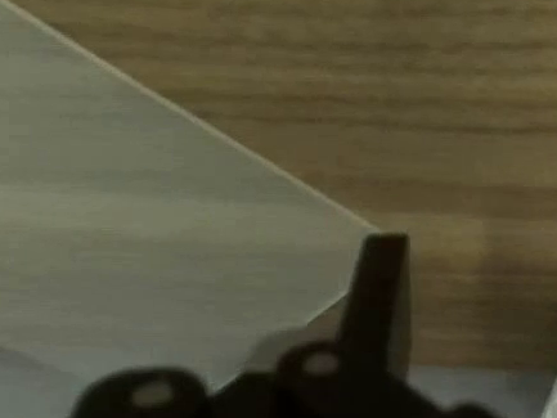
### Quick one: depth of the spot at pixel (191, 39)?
0.175 m

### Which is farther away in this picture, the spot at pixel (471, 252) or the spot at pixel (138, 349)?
the spot at pixel (138, 349)

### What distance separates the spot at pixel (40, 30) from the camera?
0.180 m

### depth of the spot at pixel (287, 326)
0.232 m

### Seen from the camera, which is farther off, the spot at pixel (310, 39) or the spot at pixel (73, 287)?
the spot at pixel (73, 287)

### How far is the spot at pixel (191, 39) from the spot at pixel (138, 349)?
0.097 m

